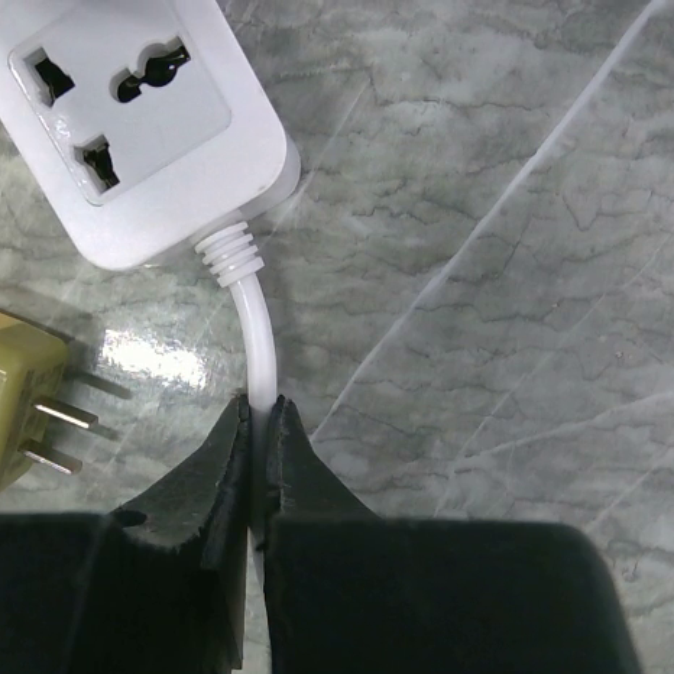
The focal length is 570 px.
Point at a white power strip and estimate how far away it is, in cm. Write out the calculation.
Location: (135, 109)
Endpoints: (21, 149), (229, 30)
Apparent span = √((229 - 21)² + (149 - 30)²) = 240 px
True span ≈ 4.7 cm
Distance from the camera = focal length × true span / apparent span = 570 × 4.7 / 240 = 11.2 cm
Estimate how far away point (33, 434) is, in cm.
14.8
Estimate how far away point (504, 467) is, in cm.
14.9
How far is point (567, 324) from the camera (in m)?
0.141
